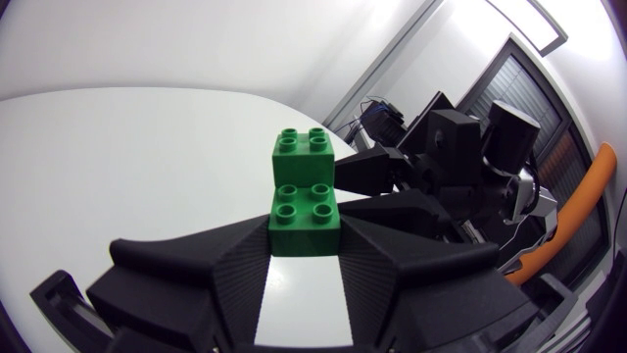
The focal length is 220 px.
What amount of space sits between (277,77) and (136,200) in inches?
29.10

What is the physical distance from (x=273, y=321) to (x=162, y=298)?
1.135ft

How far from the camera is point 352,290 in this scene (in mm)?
71

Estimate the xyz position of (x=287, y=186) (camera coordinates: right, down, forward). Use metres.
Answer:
(-0.008, 0.014, 0.116)

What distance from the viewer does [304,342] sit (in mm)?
280

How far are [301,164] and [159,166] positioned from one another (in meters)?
0.374

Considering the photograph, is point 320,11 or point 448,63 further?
point 448,63

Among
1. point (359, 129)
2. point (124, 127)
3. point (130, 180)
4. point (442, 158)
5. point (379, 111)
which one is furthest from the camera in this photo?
point (359, 129)

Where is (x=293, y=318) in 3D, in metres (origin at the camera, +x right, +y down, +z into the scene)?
(-0.016, 0.270, 0.310)

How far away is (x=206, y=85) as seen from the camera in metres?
0.670

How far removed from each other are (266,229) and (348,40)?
108.6cm

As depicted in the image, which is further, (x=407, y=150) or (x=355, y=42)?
(x=407, y=150)

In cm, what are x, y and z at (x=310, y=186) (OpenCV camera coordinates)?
(0.4, 1.5, 12.2)

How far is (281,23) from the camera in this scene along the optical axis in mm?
655

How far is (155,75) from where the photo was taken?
0.498 meters

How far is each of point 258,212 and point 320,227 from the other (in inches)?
14.77

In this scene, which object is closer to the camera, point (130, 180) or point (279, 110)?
point (130, 180)

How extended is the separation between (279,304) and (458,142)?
351 millimetres

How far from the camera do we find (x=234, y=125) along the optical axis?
0.617 m

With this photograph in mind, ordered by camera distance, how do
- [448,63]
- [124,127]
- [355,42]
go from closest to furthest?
1. [124,127]
2. [355,42]
3. [448,63]

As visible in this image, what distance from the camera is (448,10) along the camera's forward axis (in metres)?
1.486

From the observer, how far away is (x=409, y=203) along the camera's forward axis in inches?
5.08

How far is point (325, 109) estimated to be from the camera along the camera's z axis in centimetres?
141.7
